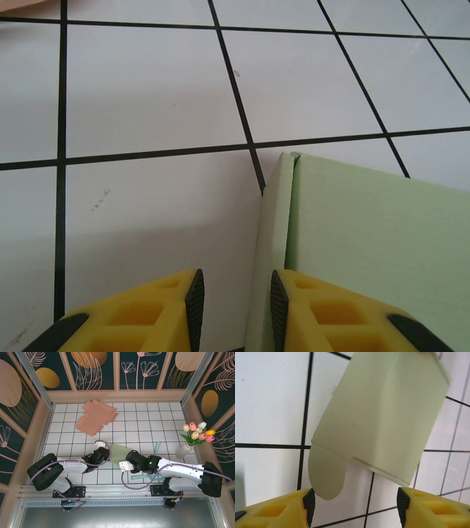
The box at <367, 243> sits 11.2 cm from the camera.
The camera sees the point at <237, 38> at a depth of 20.8 cm.
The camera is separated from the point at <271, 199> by 12.5 cm.
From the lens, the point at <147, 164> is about 15.1 cm away.
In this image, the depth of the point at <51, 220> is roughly 12.9 cm.
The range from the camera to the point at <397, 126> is 20.5 cm.
